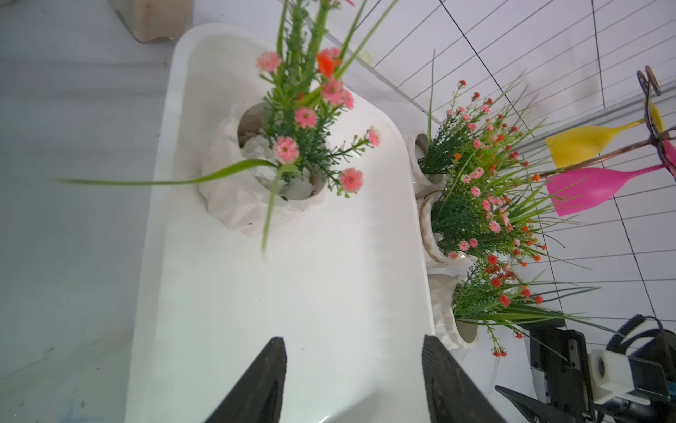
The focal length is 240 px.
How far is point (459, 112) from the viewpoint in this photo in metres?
0.287

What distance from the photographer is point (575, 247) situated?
65.7 centimetres

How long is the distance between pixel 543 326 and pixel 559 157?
37.1 cm

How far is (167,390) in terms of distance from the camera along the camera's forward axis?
6.11 inches

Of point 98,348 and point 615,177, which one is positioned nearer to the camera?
point 98,348

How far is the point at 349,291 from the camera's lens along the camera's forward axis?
0.917 feet

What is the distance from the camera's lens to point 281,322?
0.716 ft

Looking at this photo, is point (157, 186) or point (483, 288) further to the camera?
point (483, 288)

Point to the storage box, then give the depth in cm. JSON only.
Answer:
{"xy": [330, 293], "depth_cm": 26.0}

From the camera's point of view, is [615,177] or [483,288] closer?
[483,288]

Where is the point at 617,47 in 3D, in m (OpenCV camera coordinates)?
(0.517, -0.298, 0.454)

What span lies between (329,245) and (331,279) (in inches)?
1.39

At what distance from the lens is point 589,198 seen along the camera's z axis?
0.451 m

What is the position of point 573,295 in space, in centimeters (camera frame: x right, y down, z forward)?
(61.4, 21.5, 64.8)

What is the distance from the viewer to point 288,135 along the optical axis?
0.388ft

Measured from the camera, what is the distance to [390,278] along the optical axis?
29.4 cm

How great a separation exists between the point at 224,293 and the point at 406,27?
1.469 ft

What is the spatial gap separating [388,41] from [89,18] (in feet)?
1.257
